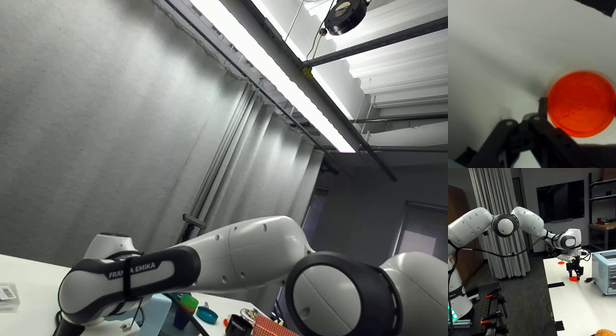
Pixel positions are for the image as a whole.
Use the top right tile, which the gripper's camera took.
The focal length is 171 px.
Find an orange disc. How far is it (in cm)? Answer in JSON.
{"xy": [582, 93], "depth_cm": 16.0}
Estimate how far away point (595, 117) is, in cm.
16.1
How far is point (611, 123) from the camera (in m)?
0.172
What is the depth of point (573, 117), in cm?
16.2
